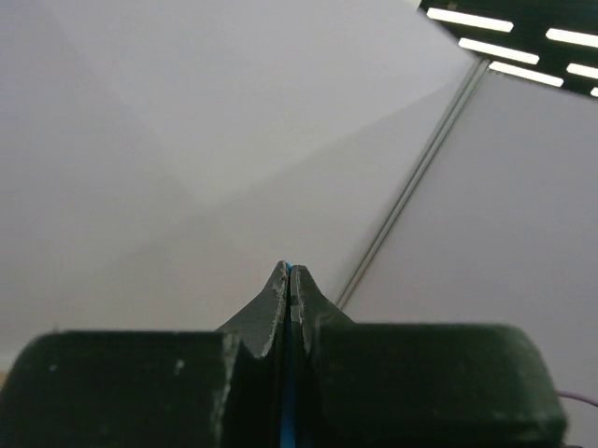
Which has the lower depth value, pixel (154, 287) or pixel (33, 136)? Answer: Pixel (33, 136).
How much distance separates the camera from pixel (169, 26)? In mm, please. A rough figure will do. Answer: Around 547 millimetres.
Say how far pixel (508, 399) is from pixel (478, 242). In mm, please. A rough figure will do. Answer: Around 950 millimetres.
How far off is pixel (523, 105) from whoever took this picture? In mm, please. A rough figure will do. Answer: Around 842 millimetres.
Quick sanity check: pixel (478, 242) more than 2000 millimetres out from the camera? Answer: Nope.
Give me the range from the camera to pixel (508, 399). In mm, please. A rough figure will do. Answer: Around 30 millimetres.
